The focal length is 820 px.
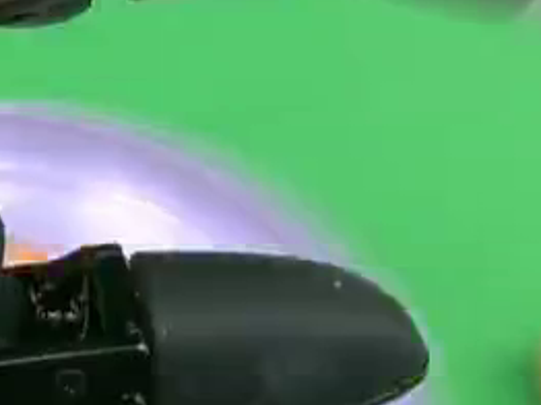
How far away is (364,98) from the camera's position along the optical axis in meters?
0.415

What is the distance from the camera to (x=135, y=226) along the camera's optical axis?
27.2 centimetres

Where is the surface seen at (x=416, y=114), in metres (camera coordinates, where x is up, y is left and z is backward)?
(0.044, -0.071, -0.418)

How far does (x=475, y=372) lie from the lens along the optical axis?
0.287m

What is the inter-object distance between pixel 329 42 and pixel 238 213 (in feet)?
0.665

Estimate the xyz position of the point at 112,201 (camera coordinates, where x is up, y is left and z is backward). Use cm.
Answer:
(0.0, 5.4, -27.7)

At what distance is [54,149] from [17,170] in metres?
0.015

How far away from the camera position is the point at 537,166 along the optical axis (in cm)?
41.8

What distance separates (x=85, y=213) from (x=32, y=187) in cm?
2.1

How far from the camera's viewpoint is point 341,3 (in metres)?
0.501

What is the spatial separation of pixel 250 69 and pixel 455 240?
0.130 meters

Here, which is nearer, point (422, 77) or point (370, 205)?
point (370, 205)

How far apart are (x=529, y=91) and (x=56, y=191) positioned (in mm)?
310

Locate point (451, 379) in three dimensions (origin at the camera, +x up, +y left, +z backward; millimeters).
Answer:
(-58, -59, -280)

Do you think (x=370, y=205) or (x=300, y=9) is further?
(x=300, y=9)

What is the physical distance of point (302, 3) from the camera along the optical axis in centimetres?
48.2

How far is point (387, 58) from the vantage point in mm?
459

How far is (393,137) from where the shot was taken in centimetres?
39.2

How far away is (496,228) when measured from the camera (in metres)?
0.362

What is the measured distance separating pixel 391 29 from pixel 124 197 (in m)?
0.265
